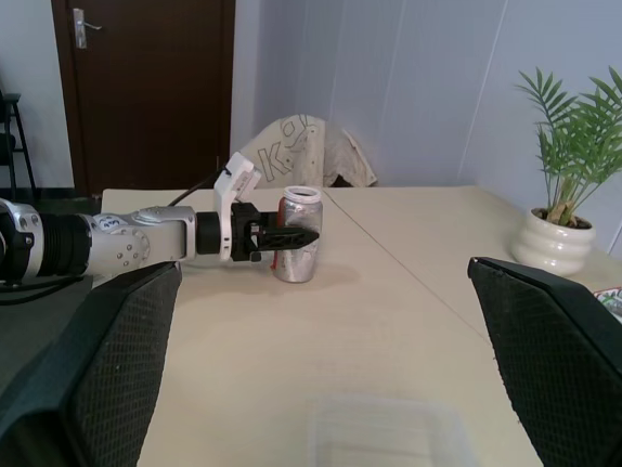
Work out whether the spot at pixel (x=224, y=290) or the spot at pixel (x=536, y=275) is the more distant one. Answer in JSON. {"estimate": "spot at pixel (x=224, y=290)"}
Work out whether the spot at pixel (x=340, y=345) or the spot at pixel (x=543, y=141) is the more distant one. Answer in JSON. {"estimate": "spot at pixel (x=543, y=141)"}
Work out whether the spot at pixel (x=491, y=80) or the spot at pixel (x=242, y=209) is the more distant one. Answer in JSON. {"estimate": "spot at pixel (x=491, y=80)"}
